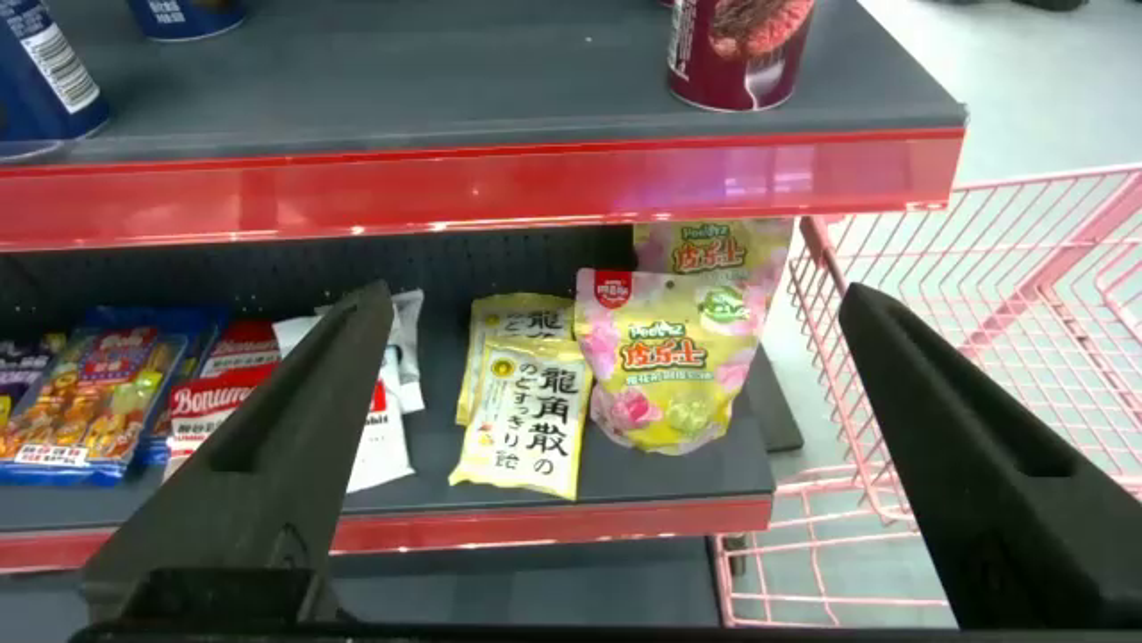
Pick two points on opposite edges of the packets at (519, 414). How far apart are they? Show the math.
Real span ≈ 12.0 cm
Edge pixels: (474, 408), (582, 423)
Span in pixels = √((582 - 474)² + (423 - 408)²) = 109 px
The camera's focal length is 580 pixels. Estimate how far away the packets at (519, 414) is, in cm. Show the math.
Depth = focal length × real span / span in pixels = 580 × 12.0 / 109 = 63.9 cm
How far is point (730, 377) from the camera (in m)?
0.559
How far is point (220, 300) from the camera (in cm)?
76.6
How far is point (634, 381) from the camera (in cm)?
57.3
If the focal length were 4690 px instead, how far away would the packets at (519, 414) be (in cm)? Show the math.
Depth = focal length × real span / span in pixels = 4690 × 12.0 / 109 = 516.3 cm
